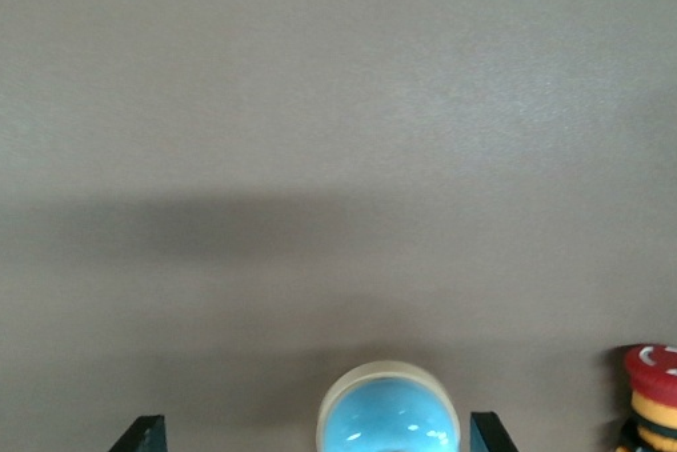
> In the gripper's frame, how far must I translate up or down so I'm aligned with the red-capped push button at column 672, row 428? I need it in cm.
down 2.5 centimeters
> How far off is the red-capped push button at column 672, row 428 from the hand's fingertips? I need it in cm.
15.1 centimeters
